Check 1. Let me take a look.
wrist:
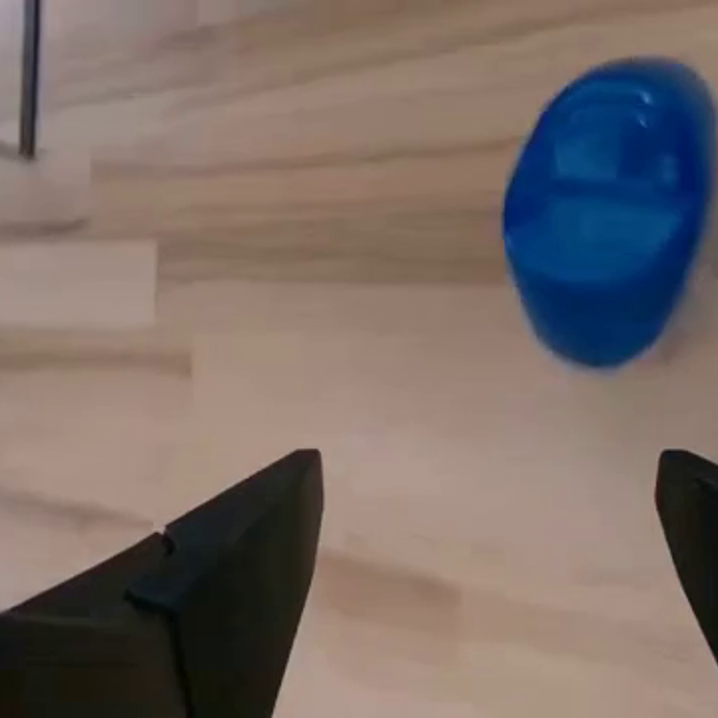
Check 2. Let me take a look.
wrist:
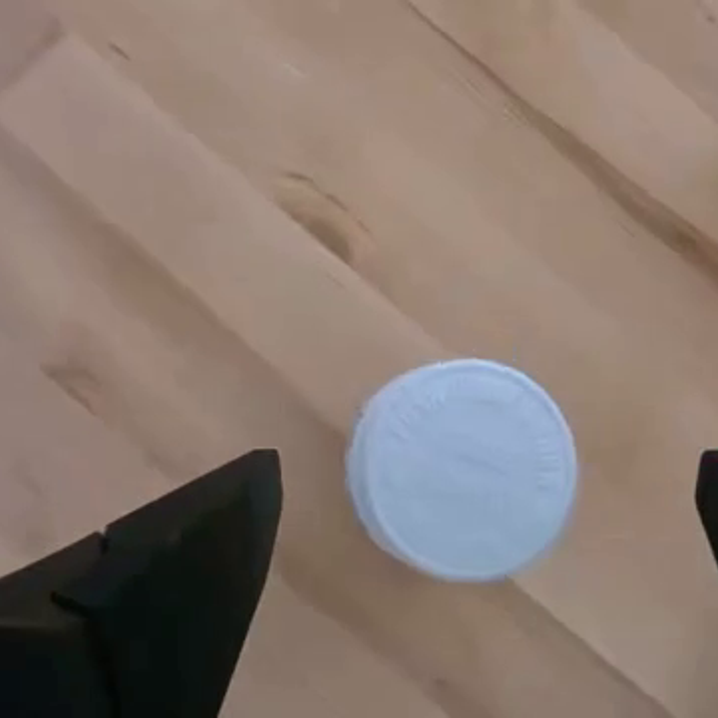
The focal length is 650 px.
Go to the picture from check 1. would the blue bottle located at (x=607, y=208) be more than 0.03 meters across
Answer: Yes
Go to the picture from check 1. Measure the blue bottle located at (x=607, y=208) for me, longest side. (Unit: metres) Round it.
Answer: 0.06
